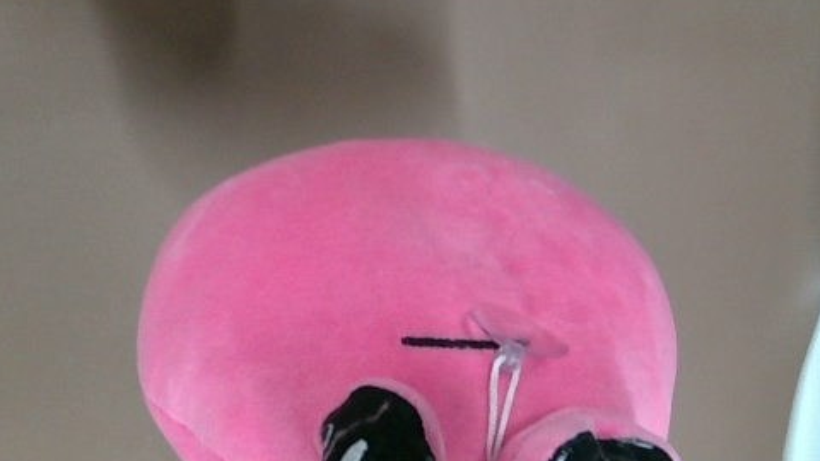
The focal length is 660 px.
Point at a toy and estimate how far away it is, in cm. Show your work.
Position in the image: (395, 332)
Edge pixels: (156, 421), (674, 374)
Size in the image = sqrt((674 - 156)^2 + (421 - 374)^2) = 520 px
True size: about 14.3 cm
Depth = focal length * true size / size in the image = 660 * 14.3 / 520 = 18.1 cm
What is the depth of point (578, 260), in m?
0.19
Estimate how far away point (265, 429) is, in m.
0.16
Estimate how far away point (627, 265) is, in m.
0.19
